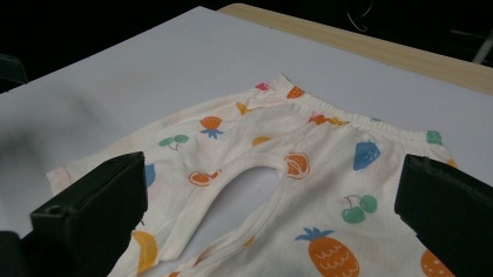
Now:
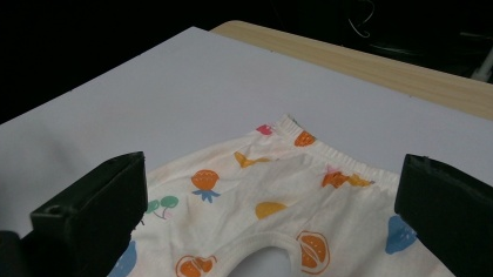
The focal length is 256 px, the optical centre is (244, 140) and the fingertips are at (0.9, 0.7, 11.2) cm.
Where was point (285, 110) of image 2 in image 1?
[280, 71]
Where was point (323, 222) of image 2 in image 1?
[306, 146]
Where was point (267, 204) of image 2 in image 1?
[262, 138]
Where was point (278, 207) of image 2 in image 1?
[271, 138]
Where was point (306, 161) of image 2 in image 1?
[296, 108]
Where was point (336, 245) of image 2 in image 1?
[315, 162]
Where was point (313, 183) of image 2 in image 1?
[300, 123]
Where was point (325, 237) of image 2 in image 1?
[307, 156]
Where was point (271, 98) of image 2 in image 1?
[269, 64]
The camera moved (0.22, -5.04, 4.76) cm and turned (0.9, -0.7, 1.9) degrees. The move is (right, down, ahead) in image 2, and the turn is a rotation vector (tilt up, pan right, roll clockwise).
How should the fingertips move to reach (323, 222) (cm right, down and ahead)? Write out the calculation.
In image 1: (306, 146)
Lens distortion: small
Corrected for the turn = (306, 146) rotated by (-0.9, 0.7, -1.9) degrees = (310, 148)
Shift in y = 148 - 222 = -74 px
Pixels from centre = 148 - 140 = 8 px
Depth = (focal length * move down - pixels from centre * move ahead) / shift = (256 * (-5.04) - 8 * 4.76) / (-74) = (-1290.24 - 38.08) / (-74) = -1328.32 / (-74) = 18.0 cm
Right of the camera = (x - centre x) * depth / focal length = (323 - 244) * 18.0 / 256 = 5.6 cm
Down from the camera = (y - centre y) * depth / focal length = (222 - 140) * 18.0 / 256 = 5.8 cm
From the fingertips = (right, down, depth) - fingertips = (5.6, 5.8, 18.0) - (0.9, 0.7, 11.2) = (4.7, 5.1, 6.8) cm
Would closing now pinch that exact spot? no
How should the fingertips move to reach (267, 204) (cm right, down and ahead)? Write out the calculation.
In image 1: (262, 138)
Lens distortion: small
Corrected for the turn = (262, 138) rotated by (-0.9, 0.7, -1.9) degrees = (265, 141)
Shift in y = 141 - 204 = -63 px
Pixels from centre = 141 - 140 = 1 px
Depth = (focal length * move down - pixels from centre * move ahead) / shift = (256 * (-5.04) - 1 * 4.76) / (-63) = (-1290.24 - 4.76) / (-63) = -1295 / (-63) = 20.6 cm
Right of the camera = (x - centre x) * depth / focal length = (267 - 244) * 20.6 / 256 = 1.9 cm
Down from the camera = (y - centre y) * depth / focal length = (204 - 140) * 20.6 / 256 = 5.2 cm
From the fingertips = (right, down, depth) - fingertips = (1.9, 5.2, 20.6) - (0.9, 0.7, 11.2) = (1.0, 4.5, 9.4) cm
Would closing now pinch that exact spot? no
